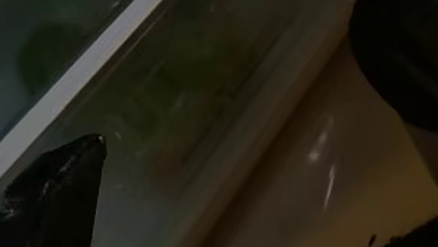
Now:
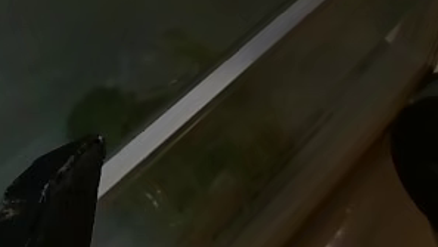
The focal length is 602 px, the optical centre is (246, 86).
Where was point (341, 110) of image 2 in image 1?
[303, 12]
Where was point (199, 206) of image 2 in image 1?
[164, 130]
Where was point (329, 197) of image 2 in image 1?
[302, 103]
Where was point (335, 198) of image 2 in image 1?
[309, 104]
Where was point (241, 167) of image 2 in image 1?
[202, 85]
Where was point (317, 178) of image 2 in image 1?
[287, 85]
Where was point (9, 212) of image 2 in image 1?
on the gripper
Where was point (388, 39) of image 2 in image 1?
out of view
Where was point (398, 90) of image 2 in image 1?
out of view
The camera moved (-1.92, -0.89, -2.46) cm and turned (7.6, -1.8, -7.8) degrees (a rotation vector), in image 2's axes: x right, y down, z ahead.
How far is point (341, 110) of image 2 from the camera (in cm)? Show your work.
Match in image 1: (303, 12)
Lens distortion: small
With the camera's turn undone = (303, 12) rotated by (-7.6, 1.8, 7.8) degrees = (326, 102)
Disparity in x = 326 - 341 = -15 px
Pixels from centre = 326 - 246 = 80 px
Depth = (focal length × move right - pixels from centre × move ahead) / disparity = (602 × (-1.92) - 80 × (-2.46)) / (-15) = (-1155.84 - (-196.8)) / (-15) = -959.04 / (-15) = 63.9 cm
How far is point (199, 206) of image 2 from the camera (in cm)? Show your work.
Match in image 1: (164, 130)
Lens distortion: small
With the camera's turn undone = (164, 130) rotated by (-7.6, 1.8, 7.8) degrees = (171, 200)
Disparity in x = 171 - 199 = -28 px
Pixels from centre = 171 - 246 = -75 px
Depth = (focal length × move right - pixels from centre × move ahead) / disparity = (602 × (-1.92) - (-75) × (-2.46)) / (-28) = (-1155.84 - 184.5) / (-28) = -1340.34 / (-28) = 47.9 cm
